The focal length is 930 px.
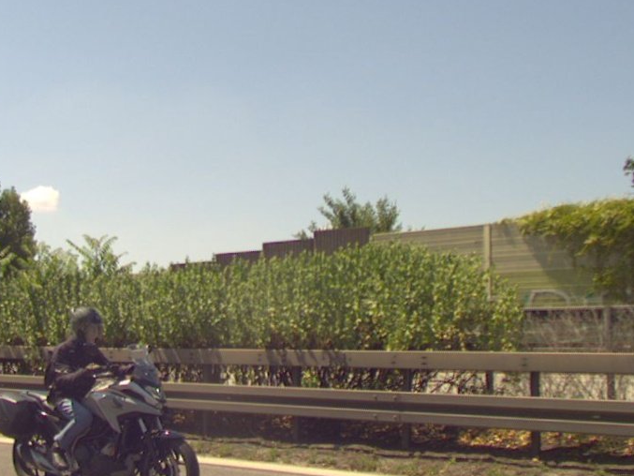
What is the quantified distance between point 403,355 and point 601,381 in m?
2.00

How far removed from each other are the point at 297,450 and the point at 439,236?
21.8 meters

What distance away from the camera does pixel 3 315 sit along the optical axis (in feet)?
43.4

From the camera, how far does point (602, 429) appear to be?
29.2 feet

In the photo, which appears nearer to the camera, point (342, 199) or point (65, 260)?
point (65, 260)

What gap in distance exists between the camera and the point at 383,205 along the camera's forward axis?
35.0m

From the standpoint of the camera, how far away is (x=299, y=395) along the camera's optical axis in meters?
10.8

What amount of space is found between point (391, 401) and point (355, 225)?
25.3 m

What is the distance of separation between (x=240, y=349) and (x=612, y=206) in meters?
20.8

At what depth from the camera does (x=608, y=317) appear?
11.1m

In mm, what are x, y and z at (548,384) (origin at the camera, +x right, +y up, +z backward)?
(2321, -1488, -10244)

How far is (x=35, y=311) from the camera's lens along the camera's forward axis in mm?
12957

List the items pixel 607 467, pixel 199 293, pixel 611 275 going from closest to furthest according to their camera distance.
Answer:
1. pixel 607 467
2. pixel 199 293
3. pixel 611 275

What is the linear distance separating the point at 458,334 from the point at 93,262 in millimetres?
5679

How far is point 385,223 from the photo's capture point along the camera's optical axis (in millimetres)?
35248

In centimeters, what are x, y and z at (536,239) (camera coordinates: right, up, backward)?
(639, -10, -3029)

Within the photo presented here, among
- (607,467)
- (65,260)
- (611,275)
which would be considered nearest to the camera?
(607,467)

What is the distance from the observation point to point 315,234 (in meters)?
36.2

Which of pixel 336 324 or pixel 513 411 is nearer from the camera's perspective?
pixel 513 411

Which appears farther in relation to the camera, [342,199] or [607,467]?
[342,199]

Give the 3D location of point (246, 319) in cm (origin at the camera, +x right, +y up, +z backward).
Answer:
(-84, -93, -1111)

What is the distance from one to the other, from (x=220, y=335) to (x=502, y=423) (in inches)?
142

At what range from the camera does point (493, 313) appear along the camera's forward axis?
36.2ft
